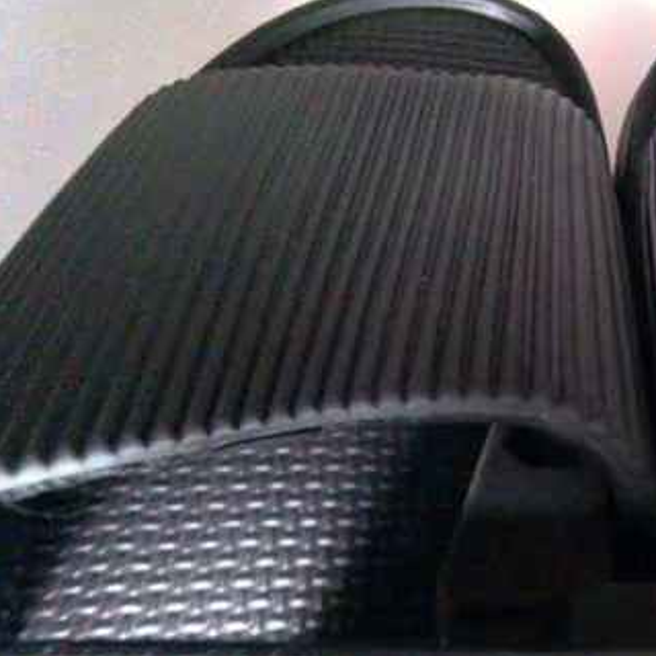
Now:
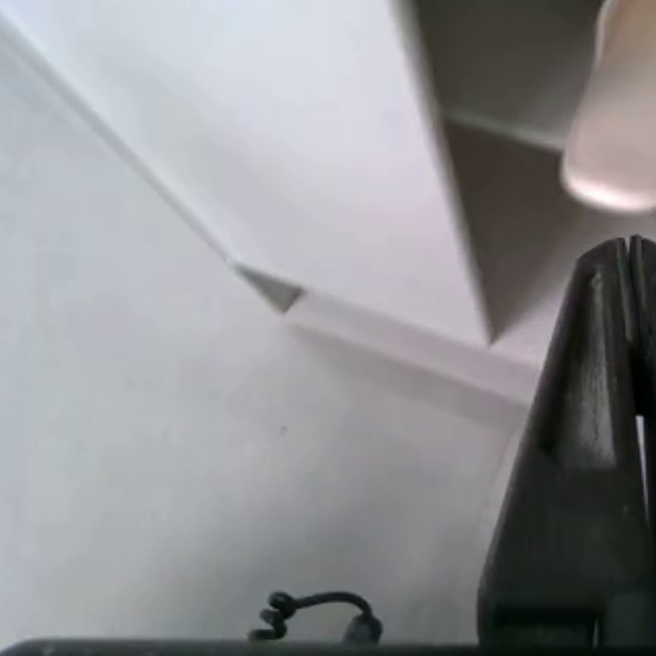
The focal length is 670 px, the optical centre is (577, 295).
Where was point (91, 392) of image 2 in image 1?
out of view
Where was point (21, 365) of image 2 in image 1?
out of view
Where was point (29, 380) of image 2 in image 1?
out of view
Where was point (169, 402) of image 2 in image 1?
out of view
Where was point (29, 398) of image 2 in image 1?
out of view
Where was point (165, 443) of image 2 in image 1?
out of view
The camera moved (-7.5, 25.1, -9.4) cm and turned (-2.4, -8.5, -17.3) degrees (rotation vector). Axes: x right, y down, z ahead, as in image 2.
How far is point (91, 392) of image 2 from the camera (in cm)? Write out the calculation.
In image 1: out of view, so can't triangulate
Depth ~ 75.9 cm
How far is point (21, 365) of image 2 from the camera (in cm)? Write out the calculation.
In image 1: out of view, so can't triangulate
Depth ~ 77.7 cm
